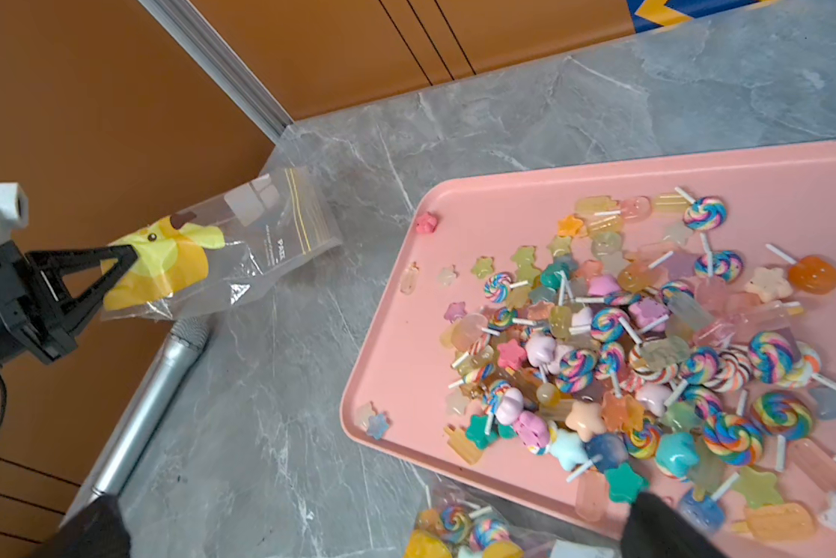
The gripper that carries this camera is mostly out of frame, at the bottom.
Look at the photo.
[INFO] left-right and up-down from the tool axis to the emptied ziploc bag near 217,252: 15.4 centimetres left, then 14.4 centimetres down
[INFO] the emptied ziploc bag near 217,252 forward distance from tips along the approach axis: 36.3 centimetres
